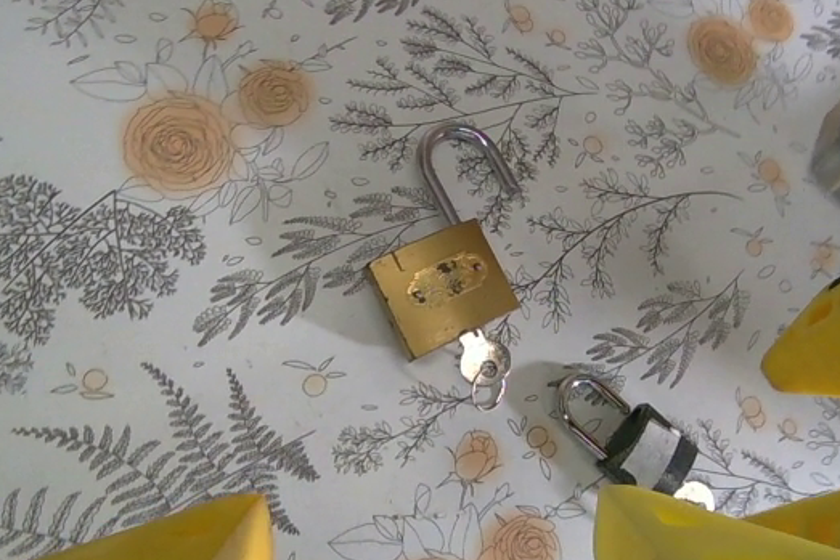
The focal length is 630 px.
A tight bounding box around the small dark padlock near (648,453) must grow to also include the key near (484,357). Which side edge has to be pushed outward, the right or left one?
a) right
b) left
b
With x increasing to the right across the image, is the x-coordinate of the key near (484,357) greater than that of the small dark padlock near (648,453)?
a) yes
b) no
b
